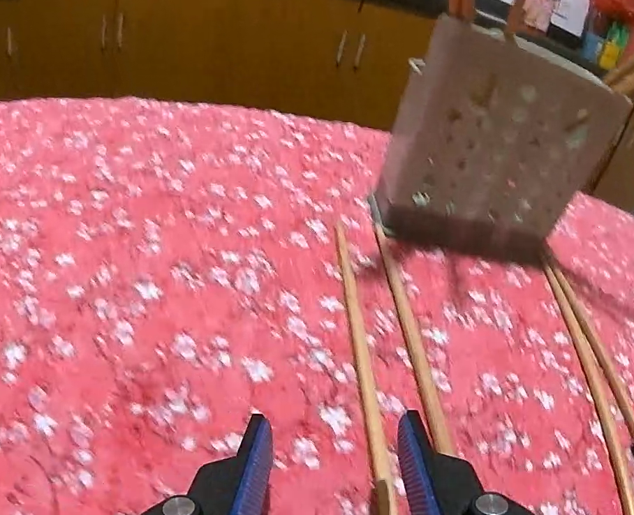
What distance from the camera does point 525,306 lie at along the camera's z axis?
0.250 metres

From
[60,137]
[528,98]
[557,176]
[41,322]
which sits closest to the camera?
[41,322]

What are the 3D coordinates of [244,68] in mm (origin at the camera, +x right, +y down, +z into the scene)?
(-235, -614, 1280)

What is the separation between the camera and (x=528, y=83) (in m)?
0.206

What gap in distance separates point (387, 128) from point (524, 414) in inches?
54.29

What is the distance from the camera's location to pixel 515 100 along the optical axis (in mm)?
215

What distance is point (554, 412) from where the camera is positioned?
188mm

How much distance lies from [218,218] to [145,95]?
1273 mm

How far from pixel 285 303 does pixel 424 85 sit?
0.464ft

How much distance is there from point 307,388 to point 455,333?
90 millimetres

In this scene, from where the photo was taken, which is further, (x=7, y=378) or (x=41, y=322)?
(x=41, y=322)

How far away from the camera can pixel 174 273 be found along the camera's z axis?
0.214 m

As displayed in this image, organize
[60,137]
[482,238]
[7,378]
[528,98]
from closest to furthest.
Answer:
[7,378], [528,98], [482,238], [60,137]

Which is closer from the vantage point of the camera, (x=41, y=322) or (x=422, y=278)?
(x=41, y=322)

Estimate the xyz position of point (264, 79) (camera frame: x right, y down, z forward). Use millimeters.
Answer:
(-171, -581, 1314)

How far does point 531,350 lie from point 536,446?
0.211 ft

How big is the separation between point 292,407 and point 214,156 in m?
0.216

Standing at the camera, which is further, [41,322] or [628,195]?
[628,195]

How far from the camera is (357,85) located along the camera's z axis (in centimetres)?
134.6

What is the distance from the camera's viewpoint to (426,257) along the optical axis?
0.876 feet

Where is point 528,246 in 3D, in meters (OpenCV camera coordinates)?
(0.152, -0.011, 0.286)

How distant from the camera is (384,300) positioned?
8.99 inches

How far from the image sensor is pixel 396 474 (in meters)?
0.151
